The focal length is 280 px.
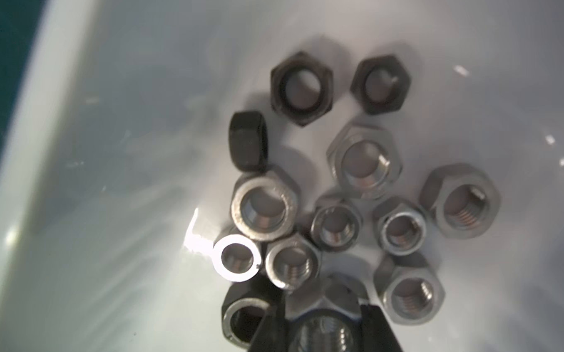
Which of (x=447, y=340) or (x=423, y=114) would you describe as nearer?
(x=423, y=114)

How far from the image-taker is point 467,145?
0.10 m

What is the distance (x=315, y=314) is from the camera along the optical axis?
0.263 feet

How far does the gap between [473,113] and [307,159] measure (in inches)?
2.52

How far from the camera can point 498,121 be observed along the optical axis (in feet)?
0.32

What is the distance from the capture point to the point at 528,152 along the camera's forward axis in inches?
3.86

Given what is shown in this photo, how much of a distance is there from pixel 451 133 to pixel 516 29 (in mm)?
39

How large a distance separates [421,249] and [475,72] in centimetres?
6.7

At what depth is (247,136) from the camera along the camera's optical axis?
0.303 feet

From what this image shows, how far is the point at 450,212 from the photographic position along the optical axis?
10.4 cm

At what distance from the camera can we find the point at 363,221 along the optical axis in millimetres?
111

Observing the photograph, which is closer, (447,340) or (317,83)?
(317,83)

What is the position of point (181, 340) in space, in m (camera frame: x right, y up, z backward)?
(-0.043, -0.068, -0.128)

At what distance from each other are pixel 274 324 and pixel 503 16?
0.397 ft

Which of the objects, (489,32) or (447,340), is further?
(447,340)

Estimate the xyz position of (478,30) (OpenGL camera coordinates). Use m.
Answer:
(0.069, 0.047, -0.091)

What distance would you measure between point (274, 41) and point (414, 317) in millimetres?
113

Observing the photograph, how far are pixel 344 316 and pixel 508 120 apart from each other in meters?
0.09

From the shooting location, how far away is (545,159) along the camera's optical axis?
0.10m

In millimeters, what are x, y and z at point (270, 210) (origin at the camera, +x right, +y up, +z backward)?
(-4, -12, -109)

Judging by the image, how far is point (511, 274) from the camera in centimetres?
10.9
